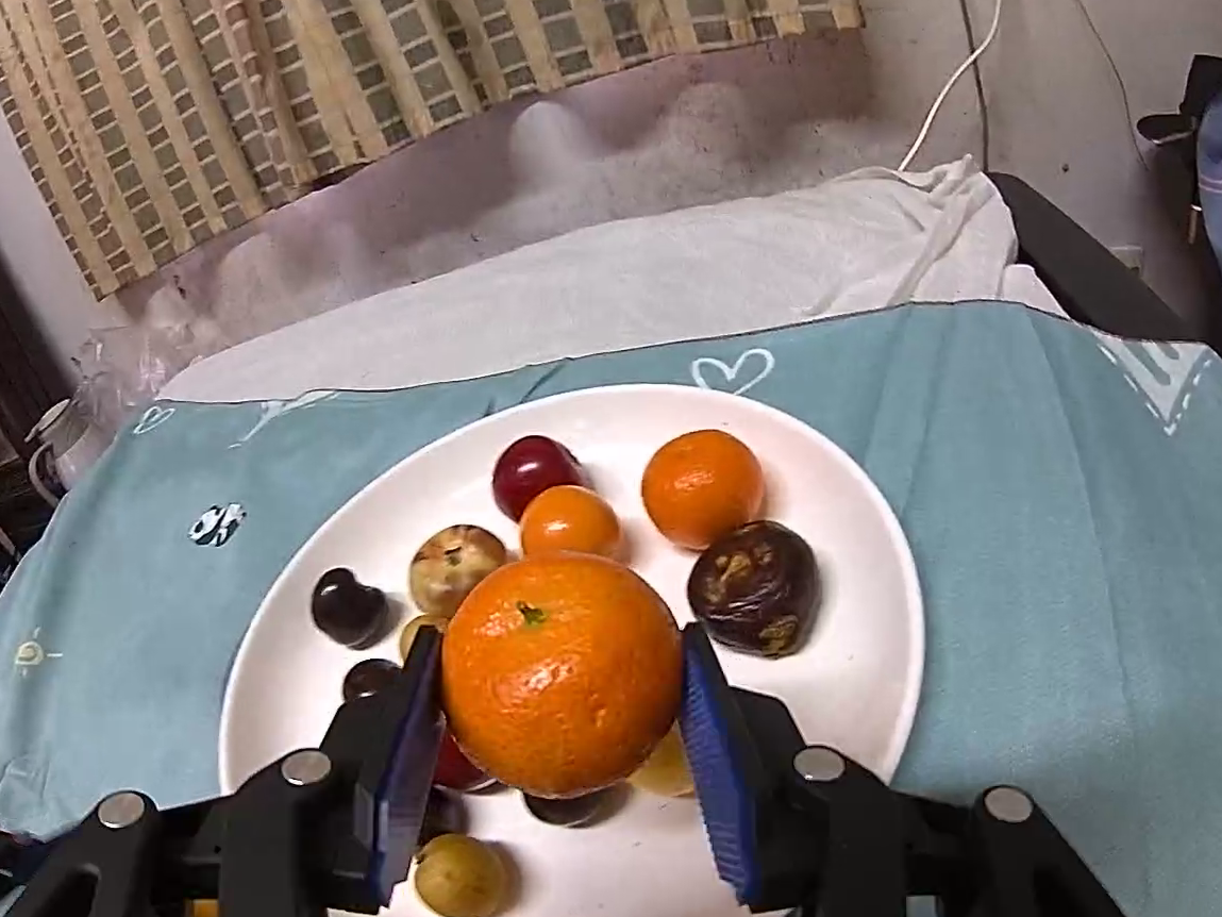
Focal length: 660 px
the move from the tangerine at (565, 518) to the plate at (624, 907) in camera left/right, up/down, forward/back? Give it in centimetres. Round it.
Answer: 2 cm to the right / 11 cm down / 8 cm back.
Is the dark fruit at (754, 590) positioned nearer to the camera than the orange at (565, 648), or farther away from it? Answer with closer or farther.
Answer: Farther.
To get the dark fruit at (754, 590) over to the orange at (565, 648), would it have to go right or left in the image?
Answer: Left.
